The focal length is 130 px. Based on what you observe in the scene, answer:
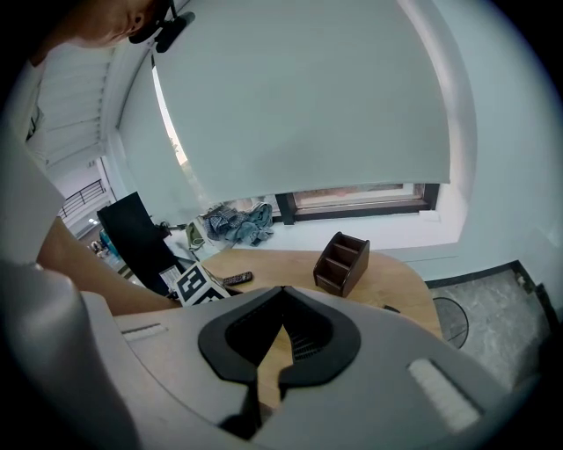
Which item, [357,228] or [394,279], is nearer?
[394,279]

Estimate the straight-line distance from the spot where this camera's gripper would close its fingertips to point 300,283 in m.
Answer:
0.354

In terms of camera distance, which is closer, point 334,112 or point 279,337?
point 279,337

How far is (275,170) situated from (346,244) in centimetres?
54.3

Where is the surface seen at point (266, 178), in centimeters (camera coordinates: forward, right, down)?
(77.1, -10.5, -26.1)

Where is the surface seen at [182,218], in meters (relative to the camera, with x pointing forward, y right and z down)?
(1.431, -1.266, -0.048)

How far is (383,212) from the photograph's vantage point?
0.703 m

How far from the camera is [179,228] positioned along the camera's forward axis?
5.469 ft

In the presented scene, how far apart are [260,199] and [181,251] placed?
1.324m

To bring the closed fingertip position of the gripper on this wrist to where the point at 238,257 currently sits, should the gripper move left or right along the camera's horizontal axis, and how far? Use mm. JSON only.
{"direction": "left", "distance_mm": 222}

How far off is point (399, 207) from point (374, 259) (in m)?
0.498

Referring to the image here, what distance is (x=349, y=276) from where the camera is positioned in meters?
0.298

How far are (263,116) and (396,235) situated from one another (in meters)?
0.906

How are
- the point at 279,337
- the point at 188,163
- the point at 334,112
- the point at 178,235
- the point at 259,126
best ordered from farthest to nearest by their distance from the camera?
1. the point at 178,235
2. the point at 188,163
3. the point at 259,126
4. the point at 334,112
5. the point at 279,337

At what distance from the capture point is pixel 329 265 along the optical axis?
14.61 inches

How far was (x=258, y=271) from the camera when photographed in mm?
525

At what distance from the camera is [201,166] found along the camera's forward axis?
2.944ft

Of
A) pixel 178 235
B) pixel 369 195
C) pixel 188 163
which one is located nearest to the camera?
pixel 369 195

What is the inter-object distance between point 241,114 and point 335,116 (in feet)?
1.635

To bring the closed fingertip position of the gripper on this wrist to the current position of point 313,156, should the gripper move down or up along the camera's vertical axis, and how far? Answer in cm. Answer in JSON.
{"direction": "up", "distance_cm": 37.5}

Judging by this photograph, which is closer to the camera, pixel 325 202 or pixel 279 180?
pixel 279 180

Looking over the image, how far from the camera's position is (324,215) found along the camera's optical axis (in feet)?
2.811

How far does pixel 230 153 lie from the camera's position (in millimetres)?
759

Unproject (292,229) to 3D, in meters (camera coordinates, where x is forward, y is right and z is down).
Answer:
(0.868, 0.059, 0.050)

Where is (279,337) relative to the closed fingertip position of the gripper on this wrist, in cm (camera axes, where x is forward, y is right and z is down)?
(17.7, -0.4, 24.7)

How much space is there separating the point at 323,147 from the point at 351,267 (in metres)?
0.529

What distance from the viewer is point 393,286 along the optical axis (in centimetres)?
30.2
